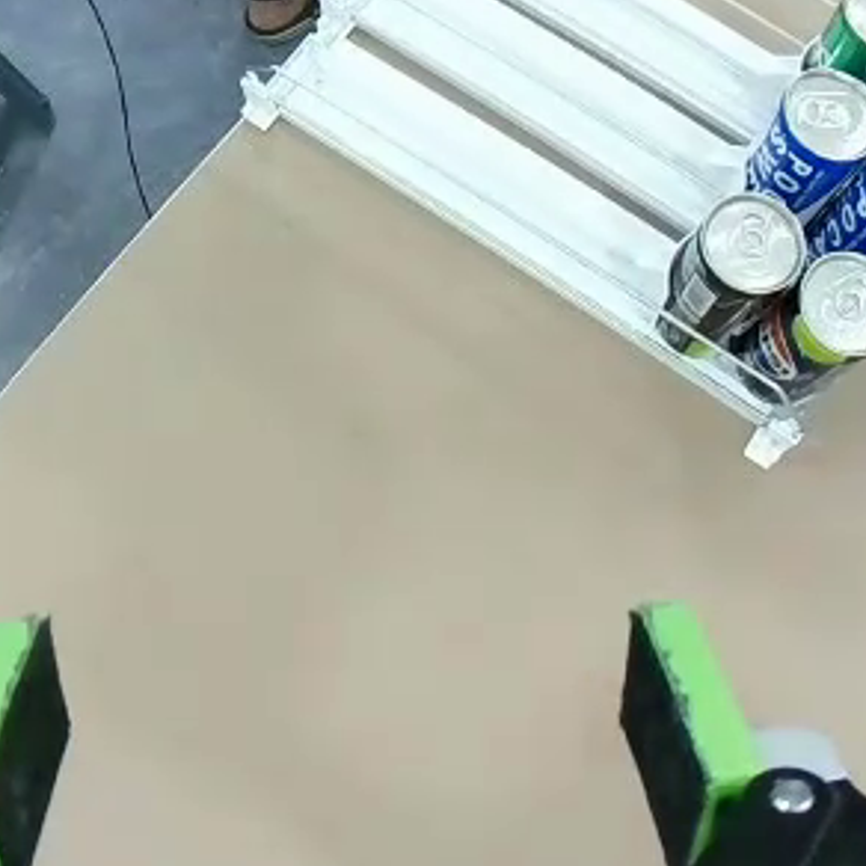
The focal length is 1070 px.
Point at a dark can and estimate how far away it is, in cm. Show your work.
Position in the image: (745, 253)
Opposite edges: (688, 237), (762, 311)
Size in the image = √((762 − 688)² + (311 − 237)²) = 105 px
Real size ≈ 5.1 cm
Distance = focal length × real size / size in the image = 1070 × 5.1 / 105 = 52.0 cm
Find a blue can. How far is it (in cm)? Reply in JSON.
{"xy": [825, 129], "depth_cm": 47.8}
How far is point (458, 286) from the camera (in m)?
0.617
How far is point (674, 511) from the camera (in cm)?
57.2
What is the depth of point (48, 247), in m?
1.640
